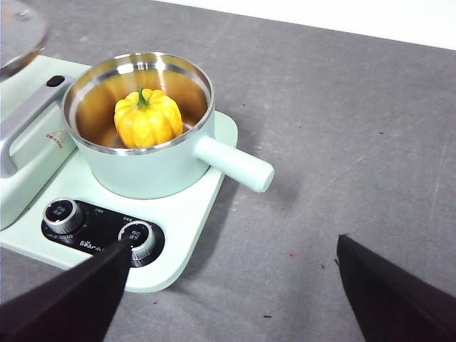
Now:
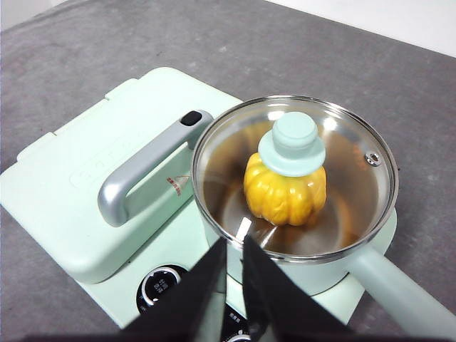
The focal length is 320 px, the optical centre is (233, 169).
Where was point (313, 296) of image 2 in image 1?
[185, 189]
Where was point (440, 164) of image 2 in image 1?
[271, 95]
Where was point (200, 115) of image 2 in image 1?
[63, 77]
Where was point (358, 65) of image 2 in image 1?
[203, 36]
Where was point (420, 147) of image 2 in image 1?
[257, 86]
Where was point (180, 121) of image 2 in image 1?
[46, 84]
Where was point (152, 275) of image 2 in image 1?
[49, 206]
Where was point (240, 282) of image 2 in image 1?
[127, 195]
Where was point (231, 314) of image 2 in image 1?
[124, 218]
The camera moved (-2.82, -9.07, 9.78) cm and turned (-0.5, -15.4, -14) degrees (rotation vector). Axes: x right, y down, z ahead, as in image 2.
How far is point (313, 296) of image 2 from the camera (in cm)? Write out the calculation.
In image 1: (185, 189)
Lens distortion: small
With the camera's turn undone = (185, 189) rotated by (0.5, 15.4, 14) degrees = (268, 184)
Disparity in y = 184 - 296 = -112 px
Pixels from centre = 184 - 169 = 15 px
Depth = (focal length × move down - pixels from centre × move ahead) / disparity = (320 × (-9.07) - 15 × 9.78) / (-112) = (-2902.4 - 146.7) / (-112) = -3049.1 / (-112) = 27.2 cm
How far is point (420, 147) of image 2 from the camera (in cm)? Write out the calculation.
In image 1: (257, 86)
Lens distortion: small
With the camera's turn undone = (257, 86) rotated by (0.5, 15.4, 14) degrees = (369, 97)
Disparity in x = 369 - 420 = -51 px
Pixels from centre = 369 - 233 = 136 px
Depth = (focal length × move right - pixels from centre × move ahead) / disparity = (320 × (-2.82) - 136 × 9.78) / (-51) = (-902.4 - 1330.08) / (-51) = -2232.48 / (-51) = 43.8 cm
